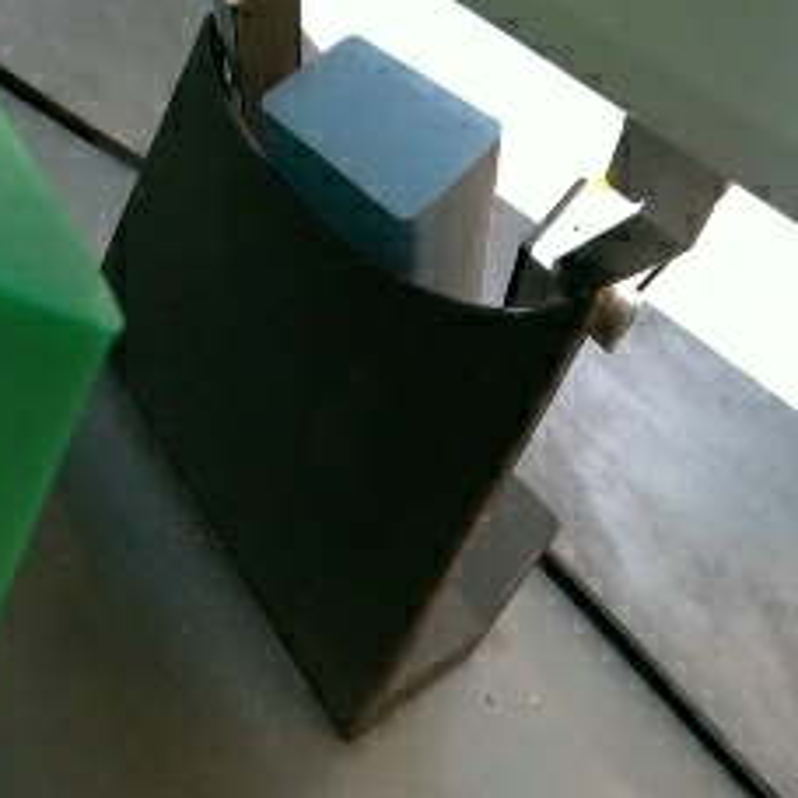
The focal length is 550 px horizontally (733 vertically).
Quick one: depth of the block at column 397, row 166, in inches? Maybe 4 in.
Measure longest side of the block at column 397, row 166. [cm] My estimate is 5 cm.
